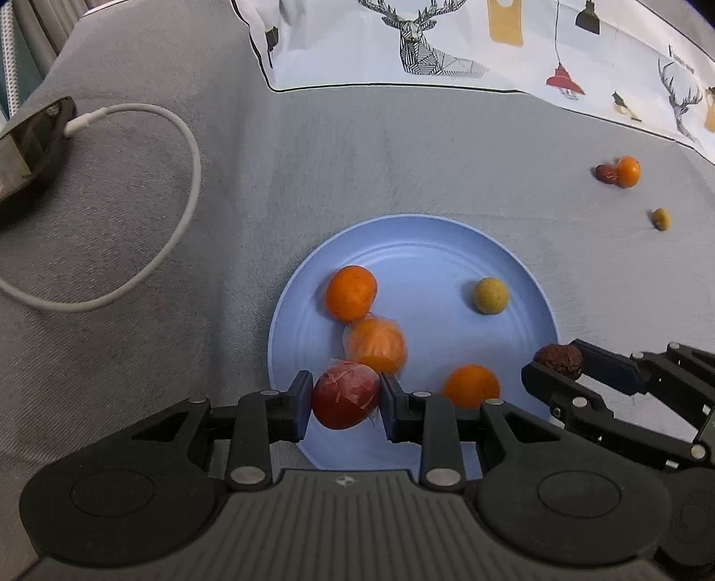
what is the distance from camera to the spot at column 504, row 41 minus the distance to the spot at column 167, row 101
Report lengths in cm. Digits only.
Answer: 19.5
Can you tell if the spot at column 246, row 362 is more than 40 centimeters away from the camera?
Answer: No.
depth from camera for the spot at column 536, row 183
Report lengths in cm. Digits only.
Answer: 28.7
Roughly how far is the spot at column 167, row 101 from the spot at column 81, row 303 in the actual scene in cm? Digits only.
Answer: 13.4
